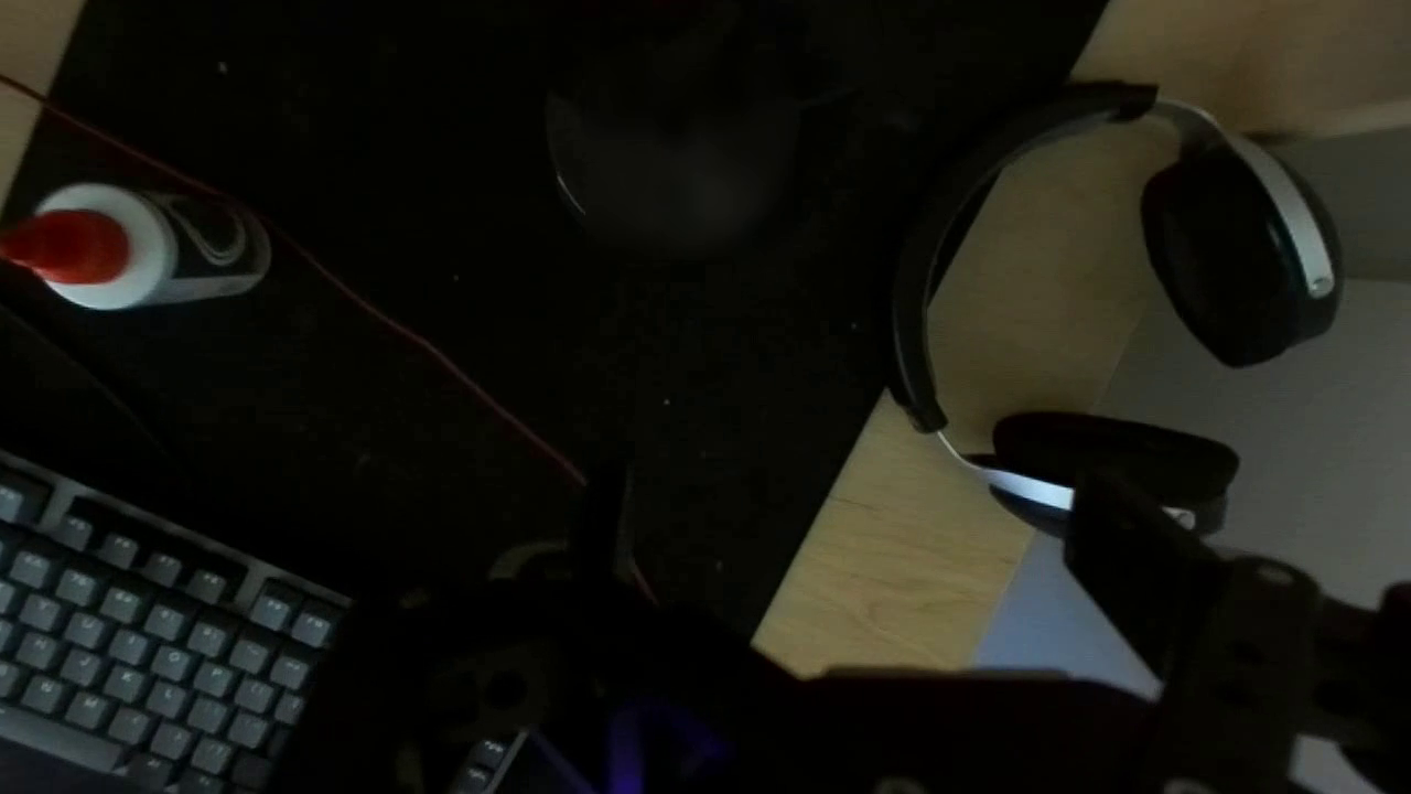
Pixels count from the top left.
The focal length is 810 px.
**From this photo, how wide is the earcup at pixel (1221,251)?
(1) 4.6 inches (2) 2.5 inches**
(2) 2.5 inches

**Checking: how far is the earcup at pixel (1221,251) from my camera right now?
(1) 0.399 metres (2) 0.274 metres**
(1) 0.399 metres

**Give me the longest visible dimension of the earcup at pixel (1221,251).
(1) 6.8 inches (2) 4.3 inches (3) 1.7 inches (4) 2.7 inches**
(2) 4.3 inches

